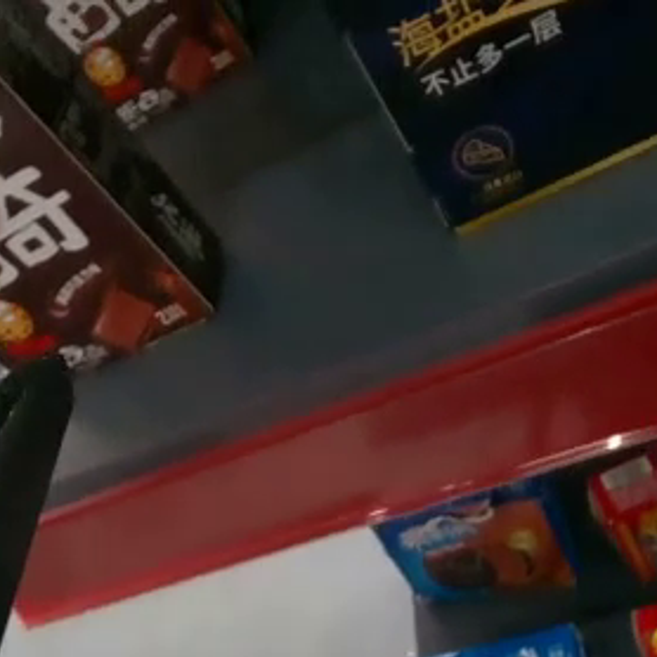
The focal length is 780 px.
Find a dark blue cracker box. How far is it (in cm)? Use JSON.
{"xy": [480, 547], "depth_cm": 56.9}
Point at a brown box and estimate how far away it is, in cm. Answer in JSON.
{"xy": [154, 46], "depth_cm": 39.0}
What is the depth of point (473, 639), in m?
0.590
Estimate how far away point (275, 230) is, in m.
0.288
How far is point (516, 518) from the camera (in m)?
0.546
